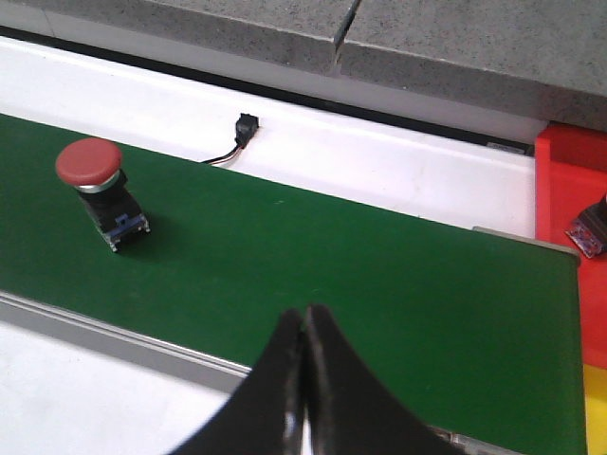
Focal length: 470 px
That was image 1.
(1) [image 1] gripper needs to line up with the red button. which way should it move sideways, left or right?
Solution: left
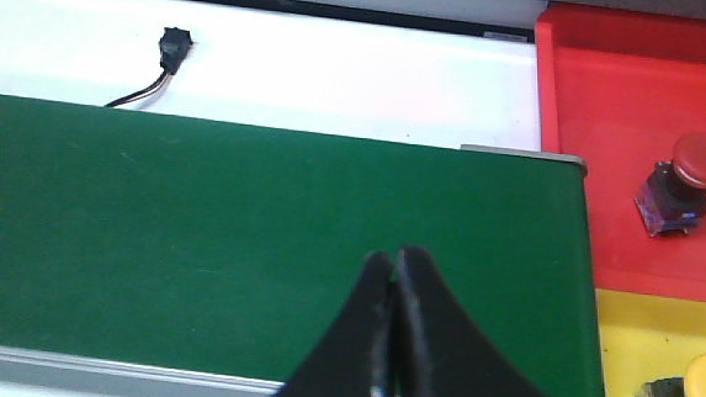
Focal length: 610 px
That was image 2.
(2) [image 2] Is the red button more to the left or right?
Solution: right
